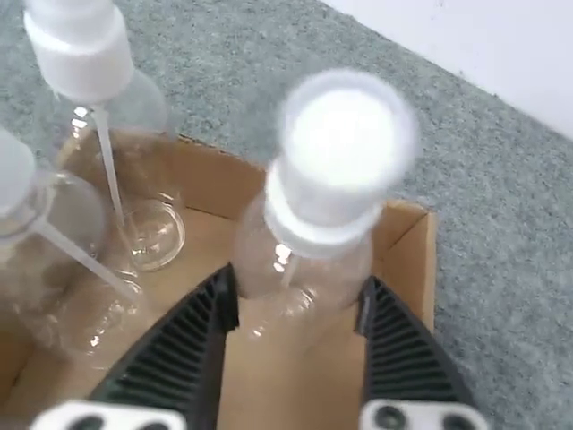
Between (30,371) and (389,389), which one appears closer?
(389,389)

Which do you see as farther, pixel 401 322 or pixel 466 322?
pixel 466 322

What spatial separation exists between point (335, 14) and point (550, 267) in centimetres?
23.6

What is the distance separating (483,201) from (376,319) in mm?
196

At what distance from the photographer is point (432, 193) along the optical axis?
0.866 ft

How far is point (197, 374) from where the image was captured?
0.289 ft

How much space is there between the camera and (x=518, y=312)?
0.231 meters

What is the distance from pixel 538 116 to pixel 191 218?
26.5 cm

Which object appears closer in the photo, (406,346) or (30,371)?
(406,346)

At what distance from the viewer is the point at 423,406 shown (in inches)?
2.97

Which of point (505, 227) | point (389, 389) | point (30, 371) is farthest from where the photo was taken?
point (505, 227)

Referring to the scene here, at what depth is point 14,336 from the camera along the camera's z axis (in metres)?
0.172

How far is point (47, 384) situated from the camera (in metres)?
0.182

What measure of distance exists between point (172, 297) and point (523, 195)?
9.13 inches

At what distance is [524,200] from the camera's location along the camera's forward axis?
0.269 metres

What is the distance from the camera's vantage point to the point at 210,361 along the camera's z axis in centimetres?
9.8

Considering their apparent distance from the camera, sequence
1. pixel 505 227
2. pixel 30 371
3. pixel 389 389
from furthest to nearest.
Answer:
pixel 505 227, pixel 30 371, pixel 389 389

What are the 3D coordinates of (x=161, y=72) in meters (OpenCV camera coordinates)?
(-0.081, -0.095, 0.272)

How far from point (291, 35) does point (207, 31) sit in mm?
63

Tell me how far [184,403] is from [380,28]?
12.22 inches

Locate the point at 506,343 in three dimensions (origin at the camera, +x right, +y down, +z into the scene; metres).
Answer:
(0.121, 0.071, 0.221)

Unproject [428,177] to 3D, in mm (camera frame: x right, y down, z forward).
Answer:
(96, -24, 269)

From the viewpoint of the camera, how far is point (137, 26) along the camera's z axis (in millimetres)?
282
